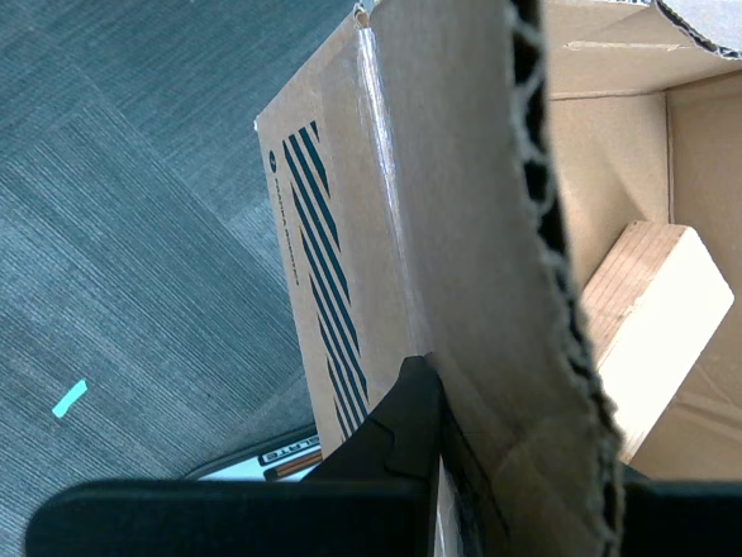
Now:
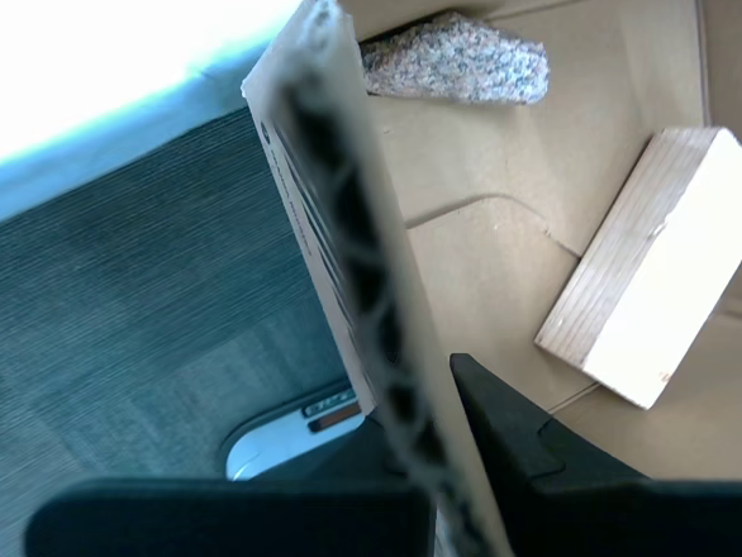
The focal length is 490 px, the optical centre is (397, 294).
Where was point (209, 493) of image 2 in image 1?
on the gripper
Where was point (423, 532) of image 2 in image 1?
on the gripper
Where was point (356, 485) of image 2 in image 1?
on the gripper
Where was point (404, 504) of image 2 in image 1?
on the gripper
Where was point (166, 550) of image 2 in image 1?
on the gripper
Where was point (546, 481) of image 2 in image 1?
on the gripper
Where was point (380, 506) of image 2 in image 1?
on the gripper
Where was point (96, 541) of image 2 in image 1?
on the gripper
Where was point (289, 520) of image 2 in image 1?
on the gripper
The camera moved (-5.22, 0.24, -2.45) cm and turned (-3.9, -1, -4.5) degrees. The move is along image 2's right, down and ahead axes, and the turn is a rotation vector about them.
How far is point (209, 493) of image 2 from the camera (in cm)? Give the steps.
Match in image 1: it moves with the camera, so can't triangulate
Estimated depth ≈ 3.1 cm
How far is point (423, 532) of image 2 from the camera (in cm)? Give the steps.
Match in image 1: it moves with the camera, so can't triangulate
Estimated depth ≈ 3.3 cm
